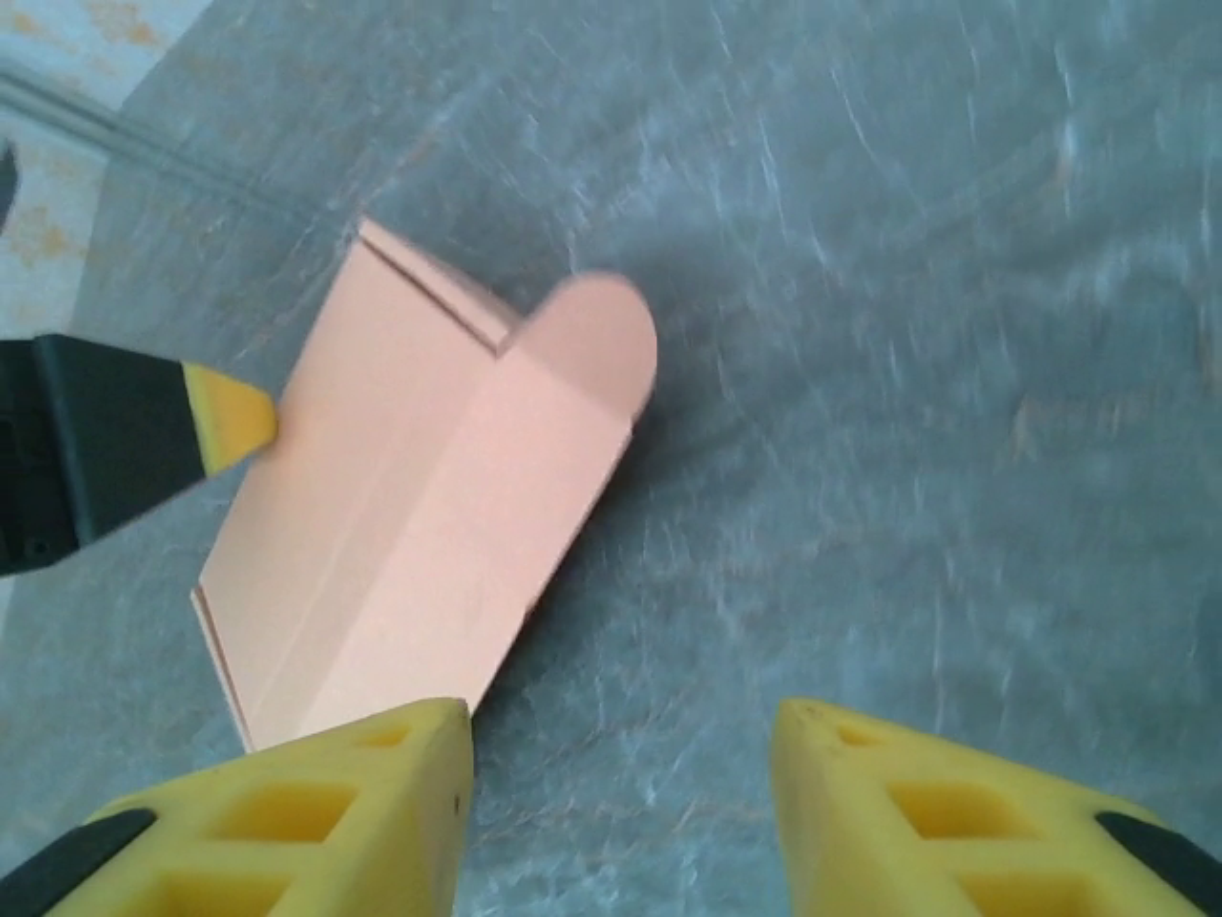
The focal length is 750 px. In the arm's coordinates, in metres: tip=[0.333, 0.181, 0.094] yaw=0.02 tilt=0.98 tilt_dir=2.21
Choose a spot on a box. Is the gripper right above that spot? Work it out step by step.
Box: at (419, 497)
Going straight down, the gripper lands at: (879, 709)
Gap right in the image ≈ -0.099 m
Gap up in the image ≈ 0.052 m
Image right, in the arm's axes = (cos(yaw), sin(yaw)) = (cos(0.02), sin(0.02)) = (1.000, 0.020)
Image up, in the arm's axes = (-sin(yaw), cos(yaw)) = (-0.020, 1.000)
Move = gap right × image right + gap up × image up = -0.099 × (1.000, 0.020) + 0.052 × (-0.020, 1.000) = (-0.100, 0.050) m
Target = tip + move = (0.333, 0.181) + (-0.100, 0.050) = (0.233, 0.231) m
Distance to move = √((-0.100)² + 0.050²) = 0.112 m
Lined up (within 0.02 m)? 0.112 ≥ 0.02, so no
